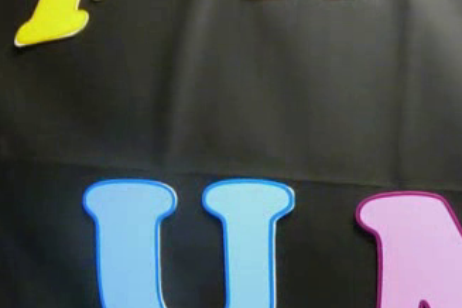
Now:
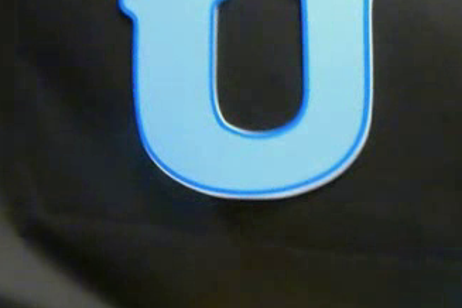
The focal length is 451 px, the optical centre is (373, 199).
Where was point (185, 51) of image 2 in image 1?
[137, 256]
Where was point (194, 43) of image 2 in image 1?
[143, 250]
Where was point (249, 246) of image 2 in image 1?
out of view
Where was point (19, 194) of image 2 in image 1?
out of view
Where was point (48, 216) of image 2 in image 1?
out of view
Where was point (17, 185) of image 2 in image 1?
out of view
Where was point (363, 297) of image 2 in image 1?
out of view
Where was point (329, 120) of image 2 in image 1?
out of view
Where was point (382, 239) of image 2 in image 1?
out of view
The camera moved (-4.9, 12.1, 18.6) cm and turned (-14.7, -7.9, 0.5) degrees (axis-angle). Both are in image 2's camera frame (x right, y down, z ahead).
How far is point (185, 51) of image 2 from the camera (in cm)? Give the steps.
In image 1: (137, 256)
Lens distortion: too large to triangulate
Depth by eye ≈ 45.7 cm
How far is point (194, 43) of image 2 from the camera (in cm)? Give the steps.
In image 1: (143, 250)
Lens distortion: too large to triangulate
Depth by eye ≈ 45.4 cm
